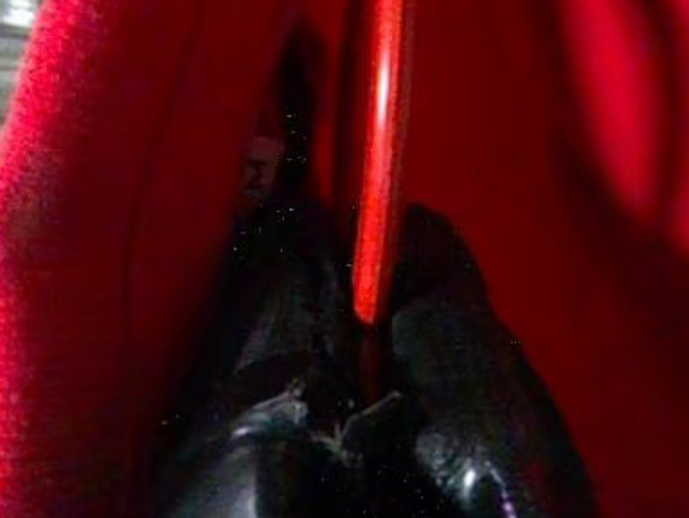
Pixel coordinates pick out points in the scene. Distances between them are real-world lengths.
distance between point x=200, y=285 and point x=367, y=353: 1.8 cm
range to point x=4, y=463: 6.0 cm
point x=367, y=353 depth from viewpoint: 6.8 cm
dist point x=4, y=463 to point x=35, y=324: 1.2 cm
point-to-point distance point x=27, y=83–point x=295, y=285: 2.9 cm
proximity winner point x=295, y=285 vs point x=617, y=87: Point x=295, y=285
point x=27, y=83 camera depth: 5.8 cm
